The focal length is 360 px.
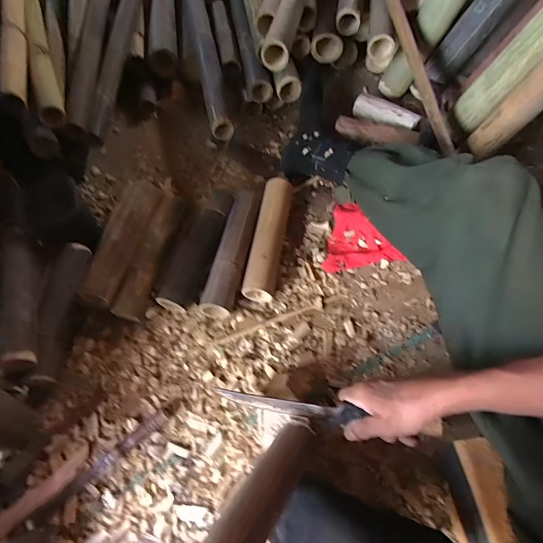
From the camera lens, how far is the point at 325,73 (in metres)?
0.907

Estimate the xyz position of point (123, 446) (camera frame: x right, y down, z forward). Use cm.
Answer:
(-23.1, 27.4, 56.7)

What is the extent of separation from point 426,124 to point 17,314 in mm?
845

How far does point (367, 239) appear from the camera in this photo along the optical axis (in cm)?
68.9

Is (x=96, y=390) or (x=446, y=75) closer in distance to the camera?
(x=96, y=390)

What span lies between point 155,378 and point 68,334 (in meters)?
0.189

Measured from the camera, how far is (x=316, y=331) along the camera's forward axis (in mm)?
646

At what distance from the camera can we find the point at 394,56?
880 millimetres

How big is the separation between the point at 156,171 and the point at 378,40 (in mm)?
568

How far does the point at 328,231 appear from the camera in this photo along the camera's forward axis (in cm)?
73.7

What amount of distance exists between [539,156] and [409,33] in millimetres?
372

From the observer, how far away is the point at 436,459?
0.529 meters

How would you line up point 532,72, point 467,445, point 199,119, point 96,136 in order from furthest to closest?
1. point 199,119
2. point 96,136
3. point 532,72
4. point 467,445

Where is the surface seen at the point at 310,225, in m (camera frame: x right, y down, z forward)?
(0.081, -0.096, 0.754)

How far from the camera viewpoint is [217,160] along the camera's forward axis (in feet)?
2.806

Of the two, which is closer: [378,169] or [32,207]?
[378,169]

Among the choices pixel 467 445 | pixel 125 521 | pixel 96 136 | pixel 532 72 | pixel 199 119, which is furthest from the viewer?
pixel 199 119

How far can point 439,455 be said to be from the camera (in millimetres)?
530

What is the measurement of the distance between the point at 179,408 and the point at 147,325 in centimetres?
16.7

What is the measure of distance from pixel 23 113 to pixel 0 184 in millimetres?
148

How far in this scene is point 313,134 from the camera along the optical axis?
75.7 centimetres

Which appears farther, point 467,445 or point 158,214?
point 158,214

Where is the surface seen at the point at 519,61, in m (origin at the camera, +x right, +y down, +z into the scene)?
(0.436, -0.369, 0.636)
